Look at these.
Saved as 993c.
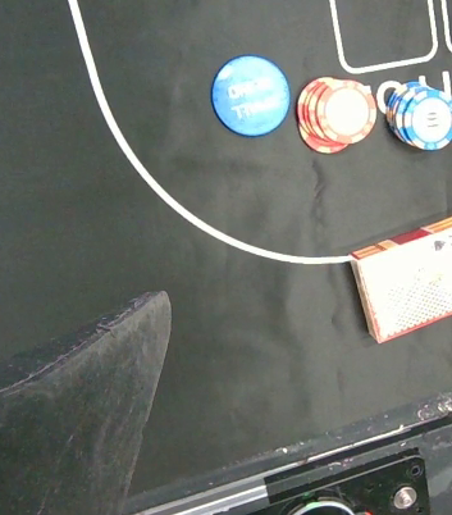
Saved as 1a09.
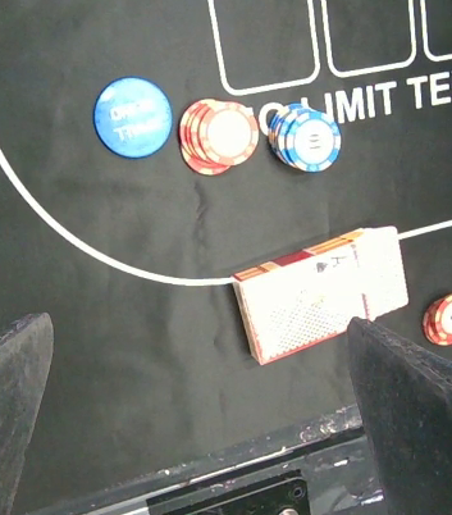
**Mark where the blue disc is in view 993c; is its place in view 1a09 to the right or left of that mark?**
Left

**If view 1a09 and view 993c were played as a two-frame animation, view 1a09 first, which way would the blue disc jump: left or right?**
Right

